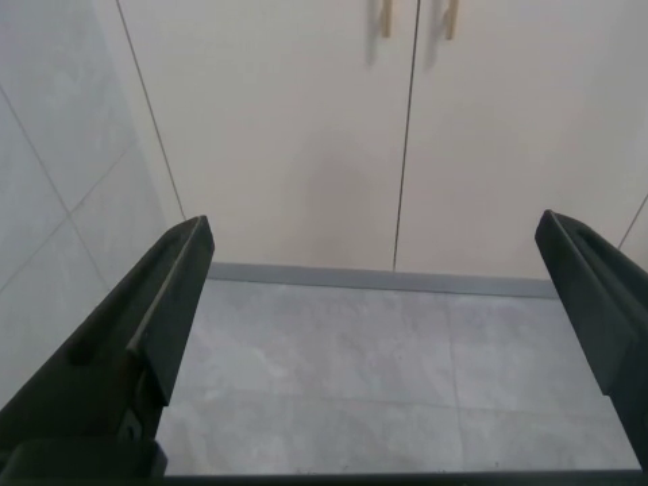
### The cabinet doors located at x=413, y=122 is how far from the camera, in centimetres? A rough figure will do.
About 66 cm

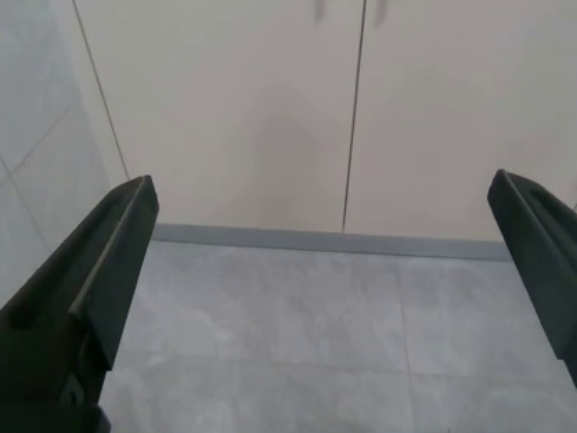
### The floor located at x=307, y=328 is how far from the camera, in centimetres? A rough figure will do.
About 87 cm

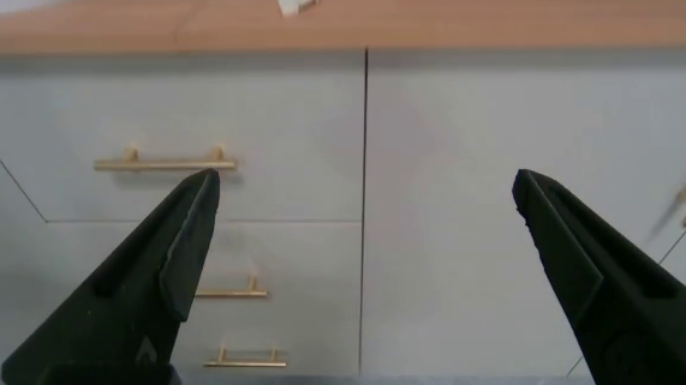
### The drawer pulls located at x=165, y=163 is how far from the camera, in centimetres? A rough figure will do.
About 38 cm

